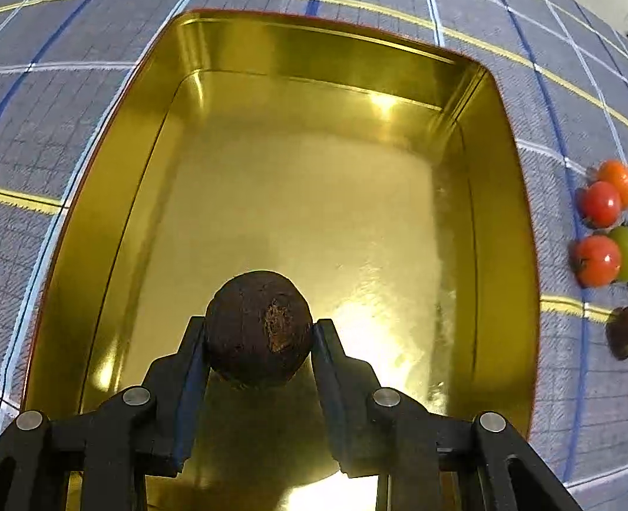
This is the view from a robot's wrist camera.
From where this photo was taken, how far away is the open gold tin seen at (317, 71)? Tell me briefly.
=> It's 190 mm away.
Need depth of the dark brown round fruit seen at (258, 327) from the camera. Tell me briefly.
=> It's 103 mm away.
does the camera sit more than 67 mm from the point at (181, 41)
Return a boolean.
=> true
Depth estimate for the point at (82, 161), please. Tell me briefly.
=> That's 166 mm.
